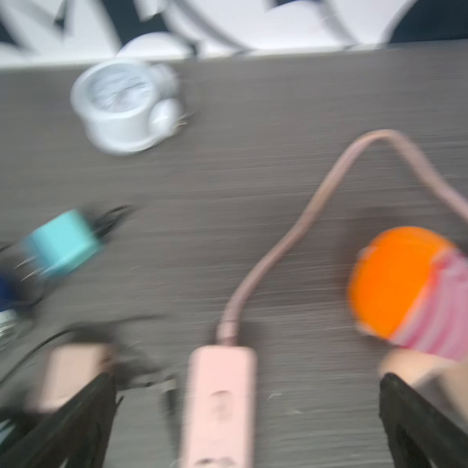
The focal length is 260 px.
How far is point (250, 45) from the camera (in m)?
0.374
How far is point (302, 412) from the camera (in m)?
0.206
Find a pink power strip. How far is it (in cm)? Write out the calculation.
Location: (221, 394)
Edge pixels: (185, 406), (254, 409)
Apparent span = √((254 - 185)² + (409 - 406)²) = 69 px
Actual span ≈ 4.9 cm
Distance = focal length × actual span / apparent span = 260 × 4.9 / 69 = 18.5 cm
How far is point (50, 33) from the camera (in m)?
0.347
